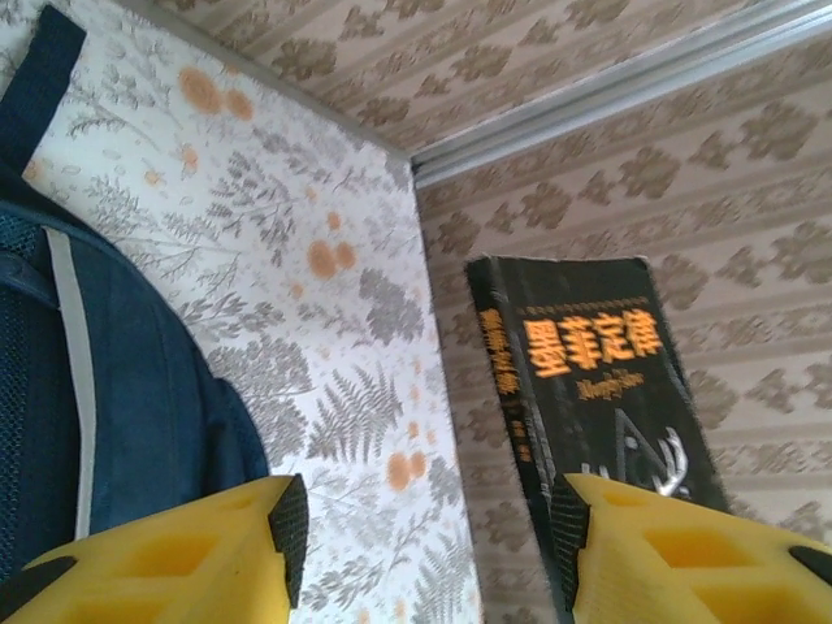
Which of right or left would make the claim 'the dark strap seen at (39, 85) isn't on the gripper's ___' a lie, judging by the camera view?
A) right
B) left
B
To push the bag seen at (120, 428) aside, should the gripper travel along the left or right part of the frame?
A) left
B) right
A
